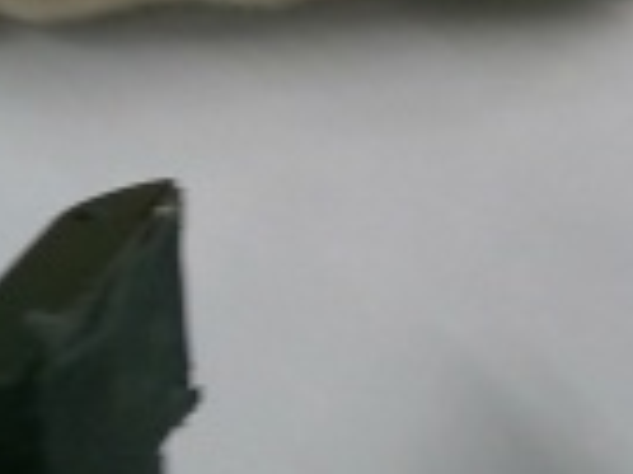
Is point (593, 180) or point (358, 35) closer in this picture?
point (593, 180)

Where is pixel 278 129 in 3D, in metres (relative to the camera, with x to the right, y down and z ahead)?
(-0.006, -0.019, 0.182)

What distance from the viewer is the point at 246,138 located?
0.595ft

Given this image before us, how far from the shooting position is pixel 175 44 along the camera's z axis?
19.4 centimetres

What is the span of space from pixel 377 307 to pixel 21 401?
97 mm

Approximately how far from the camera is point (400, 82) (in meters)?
0.18

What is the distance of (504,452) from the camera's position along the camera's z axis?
0.489ft

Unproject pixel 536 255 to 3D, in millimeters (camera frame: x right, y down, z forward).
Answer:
(36, 3, 165)

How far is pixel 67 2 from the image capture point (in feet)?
0.59

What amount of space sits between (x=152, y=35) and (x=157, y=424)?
0.394ft

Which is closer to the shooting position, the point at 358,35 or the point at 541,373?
the point at 541,373

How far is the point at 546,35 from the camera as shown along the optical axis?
0.19 meters

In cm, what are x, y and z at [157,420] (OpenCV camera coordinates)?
(-1.3, 1.6, 9.0)

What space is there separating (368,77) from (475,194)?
32 mm

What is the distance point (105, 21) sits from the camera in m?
0.20

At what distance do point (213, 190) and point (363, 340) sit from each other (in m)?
0.04

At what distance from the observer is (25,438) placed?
0.07 metres

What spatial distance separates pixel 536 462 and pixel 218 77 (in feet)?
0.29

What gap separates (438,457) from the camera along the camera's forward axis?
0.15m
